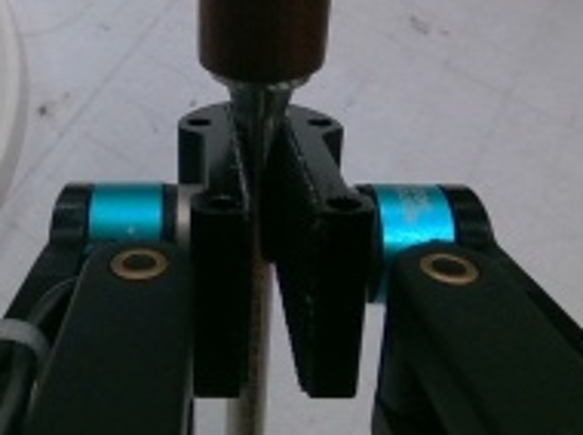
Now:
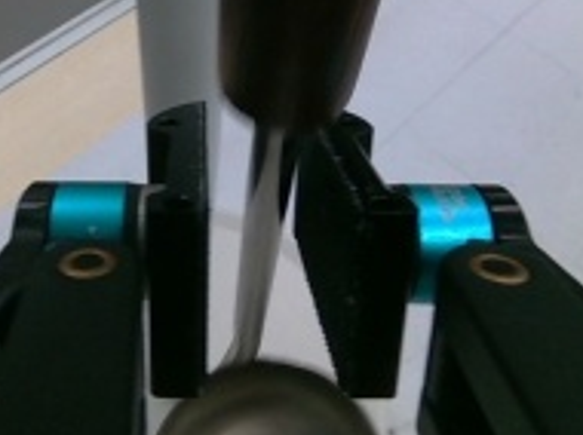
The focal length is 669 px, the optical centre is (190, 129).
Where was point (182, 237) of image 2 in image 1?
on the gripper
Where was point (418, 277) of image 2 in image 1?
on the gripper
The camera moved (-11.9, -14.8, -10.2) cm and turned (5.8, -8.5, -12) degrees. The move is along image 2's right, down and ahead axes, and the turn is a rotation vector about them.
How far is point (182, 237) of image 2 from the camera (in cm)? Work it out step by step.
Match in image 1: it moves with the camera, so can't triangulate
Depth ~ 8.1 cm
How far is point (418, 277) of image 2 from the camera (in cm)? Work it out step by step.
Match in image 1: it moves with the camera, so can't triangulate
Depth ~ 8.2 cm
